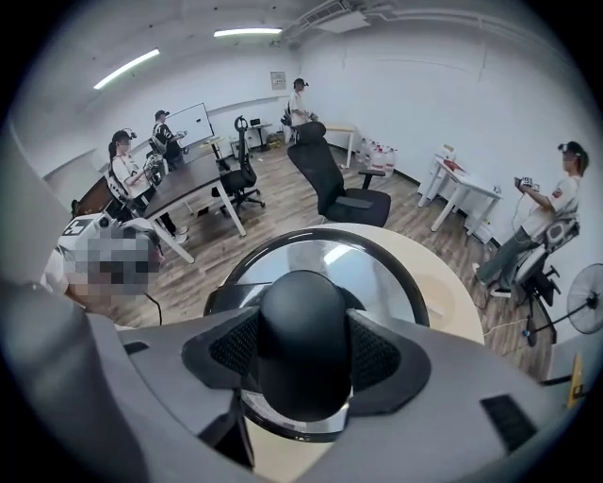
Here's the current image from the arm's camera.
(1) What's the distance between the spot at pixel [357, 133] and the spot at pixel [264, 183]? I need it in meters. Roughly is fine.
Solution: 2.4m
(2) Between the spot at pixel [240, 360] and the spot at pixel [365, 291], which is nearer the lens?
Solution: The spot at pixel [240, 360]
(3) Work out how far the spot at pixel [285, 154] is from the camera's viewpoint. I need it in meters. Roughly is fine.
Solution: 3.4m
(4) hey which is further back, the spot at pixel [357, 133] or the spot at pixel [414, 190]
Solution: The spot at pixel [357, 133]
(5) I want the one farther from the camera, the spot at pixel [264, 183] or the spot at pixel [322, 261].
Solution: The spot at pixel [264, 183]
